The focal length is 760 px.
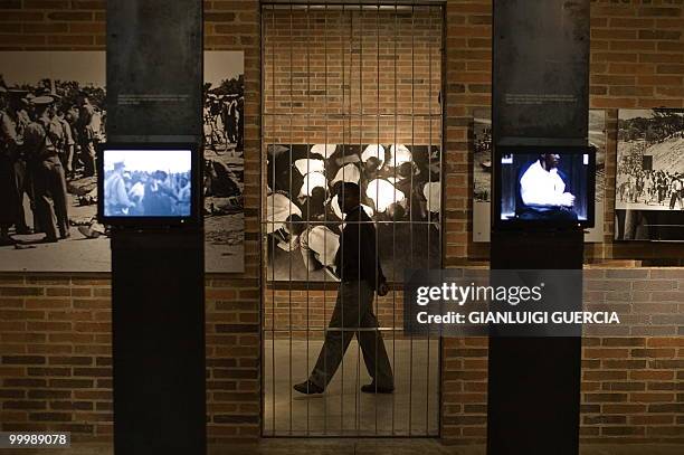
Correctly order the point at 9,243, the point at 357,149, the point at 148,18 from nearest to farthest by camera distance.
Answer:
the point at 148,18
the point at 9,243
the point at 357,149

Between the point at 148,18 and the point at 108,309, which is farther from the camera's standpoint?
the point at 108,309

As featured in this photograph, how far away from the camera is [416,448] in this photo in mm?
5555

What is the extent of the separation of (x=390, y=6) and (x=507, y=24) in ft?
6.70

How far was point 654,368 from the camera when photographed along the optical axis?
564cm

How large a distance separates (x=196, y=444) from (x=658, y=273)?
141 inches

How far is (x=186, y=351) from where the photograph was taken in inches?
153

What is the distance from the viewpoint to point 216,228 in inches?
213

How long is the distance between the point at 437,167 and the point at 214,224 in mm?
3277

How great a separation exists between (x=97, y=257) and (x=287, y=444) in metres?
1.94

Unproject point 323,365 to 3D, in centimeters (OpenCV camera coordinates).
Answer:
(-15, 113, 627)

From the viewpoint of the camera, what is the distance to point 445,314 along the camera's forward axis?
18.9 feet

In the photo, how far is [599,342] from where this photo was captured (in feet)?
18.5

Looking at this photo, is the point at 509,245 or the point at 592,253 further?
the point at 592,253

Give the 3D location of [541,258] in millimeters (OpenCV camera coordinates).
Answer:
(1004, 158, 3852)

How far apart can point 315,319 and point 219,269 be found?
120 inches

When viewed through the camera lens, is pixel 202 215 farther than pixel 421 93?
No

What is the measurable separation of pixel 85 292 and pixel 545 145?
3450mm

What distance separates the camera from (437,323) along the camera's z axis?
19.2 feet

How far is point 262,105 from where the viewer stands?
5.44 metres

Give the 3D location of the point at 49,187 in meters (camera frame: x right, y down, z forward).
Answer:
(-2.09, -0.29, 5.46)

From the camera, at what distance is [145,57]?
3.81 m

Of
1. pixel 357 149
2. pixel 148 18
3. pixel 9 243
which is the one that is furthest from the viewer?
pixel 357 149
